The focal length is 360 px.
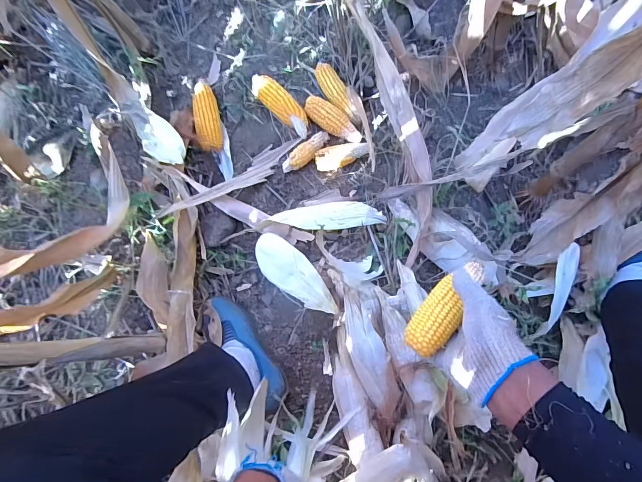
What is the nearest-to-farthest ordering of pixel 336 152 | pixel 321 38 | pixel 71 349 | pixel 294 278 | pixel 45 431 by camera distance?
pixel 45 431 → pixel 71 349 → pixel 294 278 → pixel 336 152 → pixel 321 38

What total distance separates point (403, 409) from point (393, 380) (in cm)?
6.0

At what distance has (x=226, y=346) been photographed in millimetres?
619

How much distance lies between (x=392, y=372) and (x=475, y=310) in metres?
0.27

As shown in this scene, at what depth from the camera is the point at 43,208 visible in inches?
37.24

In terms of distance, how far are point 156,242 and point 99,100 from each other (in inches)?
16.77

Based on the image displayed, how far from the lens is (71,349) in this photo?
0.47 m

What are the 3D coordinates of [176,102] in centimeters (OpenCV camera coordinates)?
(-33.8, -32.6, 94.8)

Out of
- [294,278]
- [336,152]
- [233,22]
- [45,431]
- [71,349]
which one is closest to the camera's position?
[45,431]

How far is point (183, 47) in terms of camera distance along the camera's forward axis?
94.6cm

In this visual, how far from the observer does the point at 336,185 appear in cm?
74.6

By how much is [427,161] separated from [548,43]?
1.092 feet

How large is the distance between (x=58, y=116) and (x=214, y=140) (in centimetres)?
45.4

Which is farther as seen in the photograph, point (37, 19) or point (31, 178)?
point (37, 19)

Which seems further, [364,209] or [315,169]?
[315,169]

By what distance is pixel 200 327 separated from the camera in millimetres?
731

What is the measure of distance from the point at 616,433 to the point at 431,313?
0.658 feet

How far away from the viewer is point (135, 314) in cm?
80.2

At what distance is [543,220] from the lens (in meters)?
0.53

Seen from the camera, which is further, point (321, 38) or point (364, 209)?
point (321, 38)

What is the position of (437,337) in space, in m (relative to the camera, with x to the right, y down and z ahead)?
(0.136, 0.112, 0.399)

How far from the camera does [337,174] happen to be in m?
0.75

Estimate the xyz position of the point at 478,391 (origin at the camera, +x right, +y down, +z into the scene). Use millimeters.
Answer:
(146, 138, 310)
